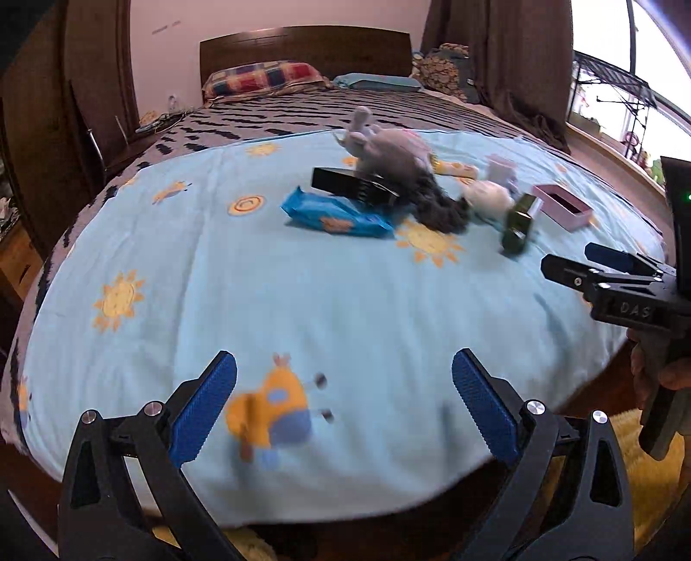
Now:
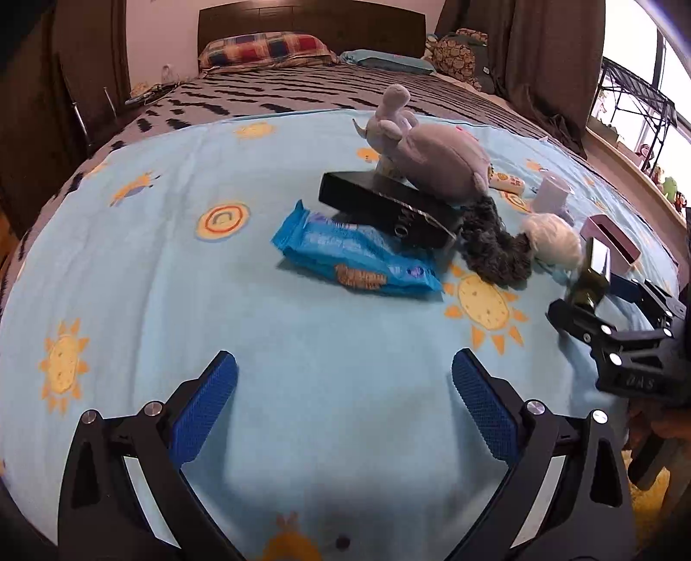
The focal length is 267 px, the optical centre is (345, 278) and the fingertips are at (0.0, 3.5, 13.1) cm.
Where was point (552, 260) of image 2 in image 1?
[489, 214]
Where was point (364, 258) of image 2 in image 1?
[339, 212]
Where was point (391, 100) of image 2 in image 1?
[359, 117]
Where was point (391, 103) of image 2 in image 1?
[359, 119]
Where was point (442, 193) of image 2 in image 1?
[395, 176]
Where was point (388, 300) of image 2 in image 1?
[357, 238]
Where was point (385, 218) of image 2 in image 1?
[352, 190]
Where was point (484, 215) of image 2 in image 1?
[424, 184]
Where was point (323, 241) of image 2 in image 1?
[313, 204]
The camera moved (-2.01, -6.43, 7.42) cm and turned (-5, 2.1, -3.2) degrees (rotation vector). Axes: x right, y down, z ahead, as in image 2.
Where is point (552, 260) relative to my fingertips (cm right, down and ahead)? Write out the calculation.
Same point in image 1: (489, 214)
Lens distortion: too large to triangulate
Estimated depth: about 16.1 cm
Right of the camera: about 16.0 cm
Down from the camera: about -1.4 cm
Offset = (right, down, depth) - fingertips = (16.0, -1.4, 16.1) - (0.0, 3.5, 13.1) = (16.0, -4.9, 3.0) cm
Is that point where the fingertips would close? no
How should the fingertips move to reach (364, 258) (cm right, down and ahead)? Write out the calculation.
Same point in image 1: (339, 212)
Lens distortion: small
Corrected for the turn = (339, 212) rotated by (5, -2.1, 3.2) degrees = (333, 186)
Shift in y = 186 - 258 = -72 px
Pixels from centre = 186 - 278 = -92 px
Depth = (focal length * move down - pixels from centre * move ahead) / shift = (267 * (-6.43) - (-92) * 7.42) / (-72) = (-1716.81 - (-682.64)) / (-72) = -1034.17 / (-72) = 14.4 cm
Right of the camera = (x - centre x) * depth / focal length = (364 - 345) * 14.4 / 267 = 1.0 cm
Down from the camera = (y - centre y) * depth / focal length = (258 - 278) * 14.4 / 267 = -1.1 cm
Offset = (right, down, depth) - fingertips = (1.0, -1.1, 14.4) - (0.0, 3.5, 13.1) = (1.0, -4.6, 1.3) cm
Is that point where the fingertips would close? no
